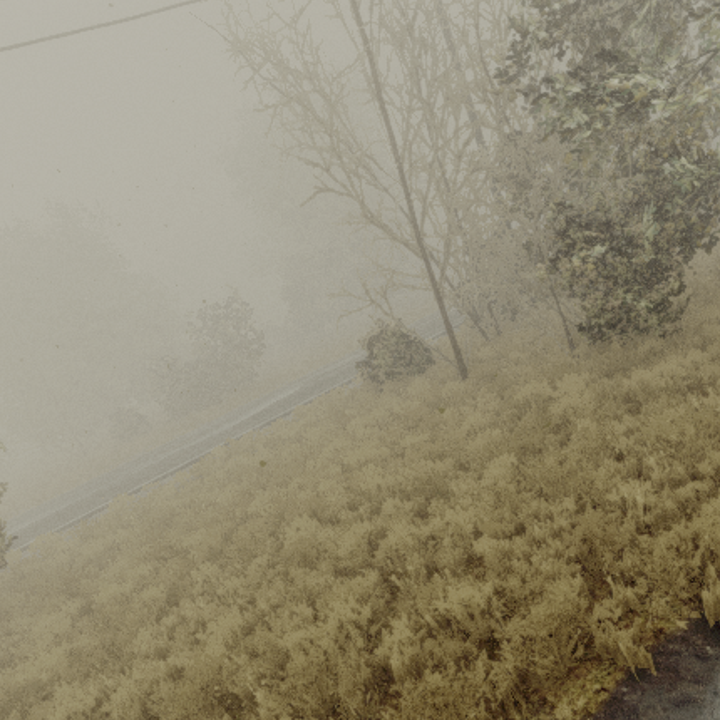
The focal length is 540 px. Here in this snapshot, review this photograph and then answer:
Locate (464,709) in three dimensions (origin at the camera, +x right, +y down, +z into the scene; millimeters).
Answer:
(801, 2664, 3861)

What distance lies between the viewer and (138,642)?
6.95 m

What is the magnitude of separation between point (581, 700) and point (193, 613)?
530cm

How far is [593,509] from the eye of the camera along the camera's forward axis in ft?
18.6

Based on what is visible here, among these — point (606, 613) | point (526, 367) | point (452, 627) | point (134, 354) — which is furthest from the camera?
point (134, 354)

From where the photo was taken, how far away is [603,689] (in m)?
3.89

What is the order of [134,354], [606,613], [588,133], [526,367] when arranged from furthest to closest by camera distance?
1. [134,354]
2. [526,367]
3. [588,133]
4. [606,613]

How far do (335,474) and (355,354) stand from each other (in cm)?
1558

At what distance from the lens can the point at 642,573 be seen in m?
4.89

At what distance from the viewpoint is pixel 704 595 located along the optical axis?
4.01 m

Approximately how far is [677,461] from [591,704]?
3.02 meters

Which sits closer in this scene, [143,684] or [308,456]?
[143,684]

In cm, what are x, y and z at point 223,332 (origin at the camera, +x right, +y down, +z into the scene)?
(-784, -149, 3170)

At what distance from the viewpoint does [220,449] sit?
16.2m

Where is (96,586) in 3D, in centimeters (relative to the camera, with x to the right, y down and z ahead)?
(-472, 410, 957)

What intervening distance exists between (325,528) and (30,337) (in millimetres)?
34357

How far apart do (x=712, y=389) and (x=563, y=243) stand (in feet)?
13.5

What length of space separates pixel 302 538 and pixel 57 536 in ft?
39.3

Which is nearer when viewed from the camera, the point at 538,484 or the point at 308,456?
the point at 538,484

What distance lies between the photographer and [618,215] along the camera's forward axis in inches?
409

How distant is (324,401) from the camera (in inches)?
703

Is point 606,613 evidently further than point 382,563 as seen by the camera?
No

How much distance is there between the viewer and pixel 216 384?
30182mm
